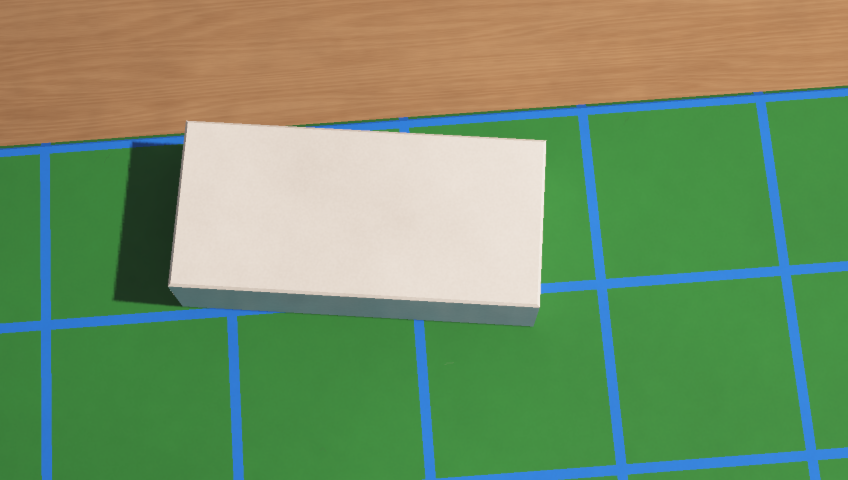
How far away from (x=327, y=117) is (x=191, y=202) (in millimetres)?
935

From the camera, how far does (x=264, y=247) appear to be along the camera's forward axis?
42.2 cm

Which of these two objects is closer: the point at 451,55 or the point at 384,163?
the point at 384,163

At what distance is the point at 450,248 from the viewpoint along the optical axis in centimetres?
42.2

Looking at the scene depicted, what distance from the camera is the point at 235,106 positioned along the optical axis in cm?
135.8

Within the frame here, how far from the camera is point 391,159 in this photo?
0.429m

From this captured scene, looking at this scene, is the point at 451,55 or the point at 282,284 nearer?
the point at 282,284

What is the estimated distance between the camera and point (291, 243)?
422 mm

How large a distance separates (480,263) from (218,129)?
88 millimetres

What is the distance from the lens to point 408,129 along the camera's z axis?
18.14 inches

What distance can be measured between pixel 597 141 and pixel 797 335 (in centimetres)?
8.6

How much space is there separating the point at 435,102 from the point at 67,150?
35.95 inches

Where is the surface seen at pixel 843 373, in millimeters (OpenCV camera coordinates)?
(127, 41, 440)

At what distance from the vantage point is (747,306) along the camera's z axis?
0.445 m

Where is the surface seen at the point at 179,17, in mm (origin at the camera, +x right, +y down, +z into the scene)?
(-233, -212, 1382)

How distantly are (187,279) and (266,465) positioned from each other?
61 millimetres

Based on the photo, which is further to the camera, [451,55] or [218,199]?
[451,55]

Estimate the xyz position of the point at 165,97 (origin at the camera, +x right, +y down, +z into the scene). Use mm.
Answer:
(-243, -134, 1361)

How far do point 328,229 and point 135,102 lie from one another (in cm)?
97.6

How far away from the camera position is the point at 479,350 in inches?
17.40

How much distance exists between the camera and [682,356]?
17.37 inches
